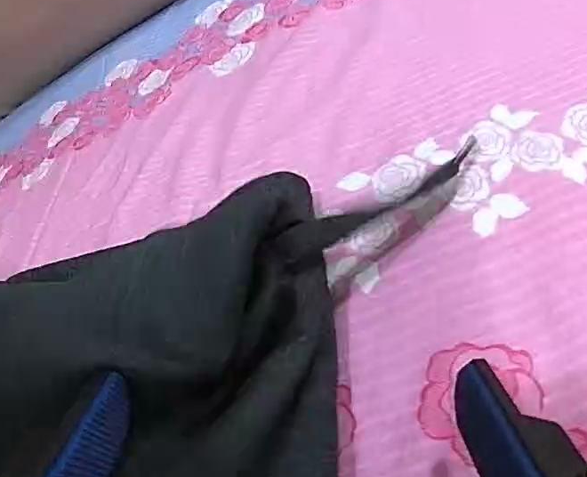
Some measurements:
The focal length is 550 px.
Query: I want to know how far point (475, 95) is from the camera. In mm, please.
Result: 233 mm.
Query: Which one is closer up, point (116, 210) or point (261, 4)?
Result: Point (116, 210).
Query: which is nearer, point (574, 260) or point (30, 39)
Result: Point (574, 260).
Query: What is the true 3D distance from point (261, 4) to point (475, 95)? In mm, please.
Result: 256 mm.
